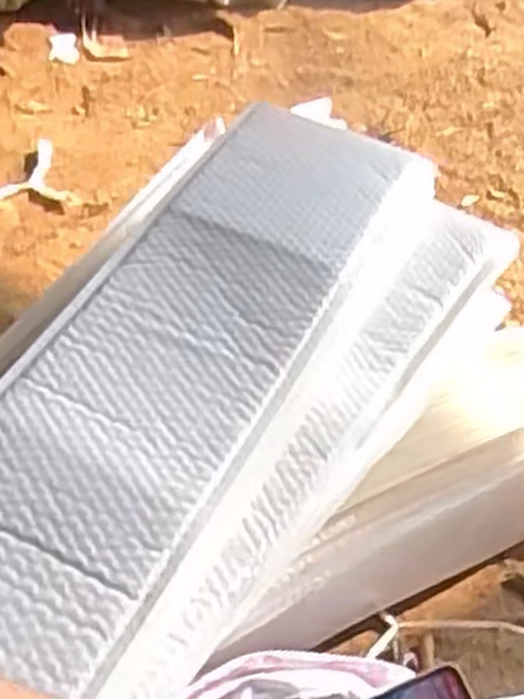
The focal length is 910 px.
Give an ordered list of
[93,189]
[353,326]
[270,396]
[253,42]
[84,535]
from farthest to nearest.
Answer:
[253,42] > [93,189] > [353,326] > [270,396] > [84,535]

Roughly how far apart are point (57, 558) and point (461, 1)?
1278 mm

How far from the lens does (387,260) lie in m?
0.734

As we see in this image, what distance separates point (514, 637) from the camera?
32.91 inches

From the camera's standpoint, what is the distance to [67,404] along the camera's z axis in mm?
621

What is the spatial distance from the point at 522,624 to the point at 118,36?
1017 mm

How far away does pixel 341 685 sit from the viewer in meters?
0.629

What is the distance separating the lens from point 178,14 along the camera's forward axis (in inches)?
56.36

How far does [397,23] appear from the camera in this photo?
1448 mm

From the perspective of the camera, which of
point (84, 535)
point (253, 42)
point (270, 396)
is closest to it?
point (84, 535)

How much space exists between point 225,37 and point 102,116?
0.886 ft

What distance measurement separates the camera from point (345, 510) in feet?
2.288

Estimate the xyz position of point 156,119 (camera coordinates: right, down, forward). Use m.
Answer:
(-0.149, -0.326, 1.268)

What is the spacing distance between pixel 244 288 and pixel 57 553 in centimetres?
23.6

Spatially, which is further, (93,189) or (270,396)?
(93,189)

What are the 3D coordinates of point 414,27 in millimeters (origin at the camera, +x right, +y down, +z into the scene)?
(249, -528, 1447)

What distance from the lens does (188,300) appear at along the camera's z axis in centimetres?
68.0

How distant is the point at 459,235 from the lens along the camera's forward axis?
79.0 centimetres

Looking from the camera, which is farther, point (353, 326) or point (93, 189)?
point (93, 189)

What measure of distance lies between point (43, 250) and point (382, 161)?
50.4 cm

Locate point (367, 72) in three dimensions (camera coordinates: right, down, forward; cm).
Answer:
(16.1, -42.3, 135.7)

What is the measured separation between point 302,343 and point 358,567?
183 millimetres
